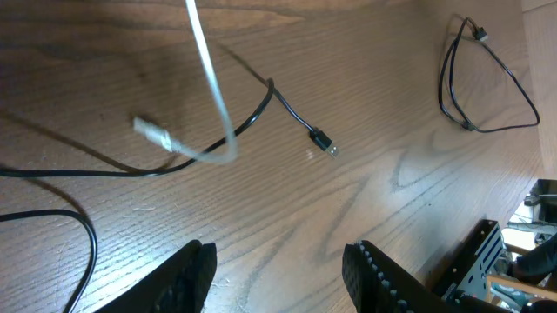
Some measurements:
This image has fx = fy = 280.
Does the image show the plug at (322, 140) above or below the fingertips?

above

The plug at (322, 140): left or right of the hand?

right

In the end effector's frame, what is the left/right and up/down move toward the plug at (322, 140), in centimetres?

4.1 right; 3.6 down

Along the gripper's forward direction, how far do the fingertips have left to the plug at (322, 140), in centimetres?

18.8

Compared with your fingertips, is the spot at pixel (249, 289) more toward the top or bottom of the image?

bottom

